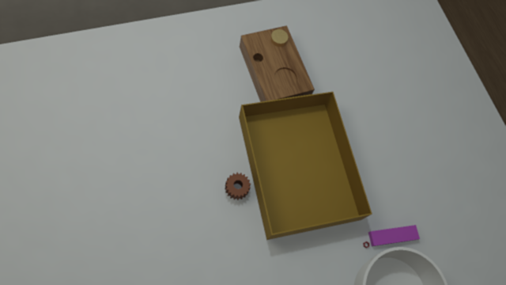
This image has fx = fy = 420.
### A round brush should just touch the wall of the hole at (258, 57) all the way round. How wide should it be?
2 centimetres

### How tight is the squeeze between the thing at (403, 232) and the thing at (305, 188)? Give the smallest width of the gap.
2 centimetres

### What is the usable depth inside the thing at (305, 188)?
5 centimetres

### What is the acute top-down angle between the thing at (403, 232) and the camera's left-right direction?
9°

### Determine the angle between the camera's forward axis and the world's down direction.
23°

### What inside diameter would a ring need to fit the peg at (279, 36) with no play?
3 centimetres

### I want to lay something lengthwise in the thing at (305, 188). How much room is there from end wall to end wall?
22 centimetres

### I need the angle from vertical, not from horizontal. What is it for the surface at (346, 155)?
0°

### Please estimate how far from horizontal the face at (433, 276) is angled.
84°

